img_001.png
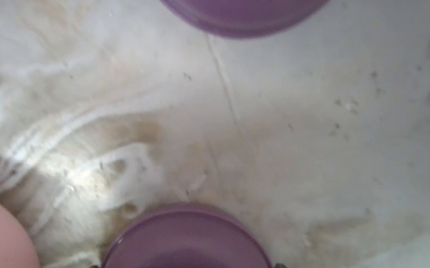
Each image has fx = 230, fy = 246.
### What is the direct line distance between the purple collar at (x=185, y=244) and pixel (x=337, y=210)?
0.063 metres

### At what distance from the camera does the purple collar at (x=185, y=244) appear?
0.077 metres

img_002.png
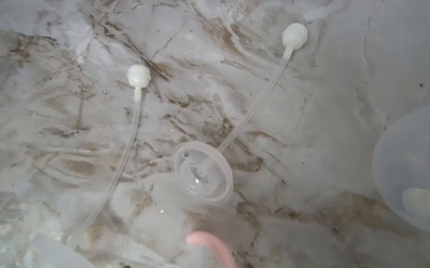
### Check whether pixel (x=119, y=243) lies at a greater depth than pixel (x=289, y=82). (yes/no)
no

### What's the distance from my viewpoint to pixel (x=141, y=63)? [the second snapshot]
0.197 metres

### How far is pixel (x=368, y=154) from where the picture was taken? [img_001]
0.095 metres

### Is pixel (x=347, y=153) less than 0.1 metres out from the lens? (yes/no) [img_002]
no

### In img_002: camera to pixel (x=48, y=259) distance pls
0.156 metres

